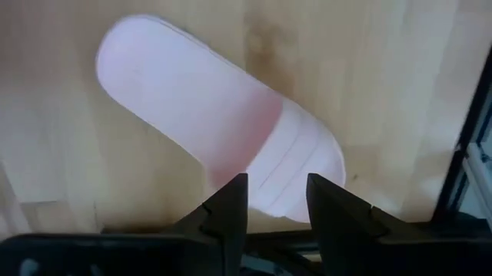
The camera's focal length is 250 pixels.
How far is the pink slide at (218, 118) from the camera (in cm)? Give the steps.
Physical size: about 8.2 cm
Edge pixels: (194, 156), (248, 73)
Size in pixels = sqrt((248 - 194)^2 + (156 - 73)^2) = 99 px
Depth = focal length * physical size / size in pixels = 250 * 8.2 / 99 = 20.7 cm
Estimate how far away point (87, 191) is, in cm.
24.4
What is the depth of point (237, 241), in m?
0.087
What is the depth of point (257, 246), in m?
0.271
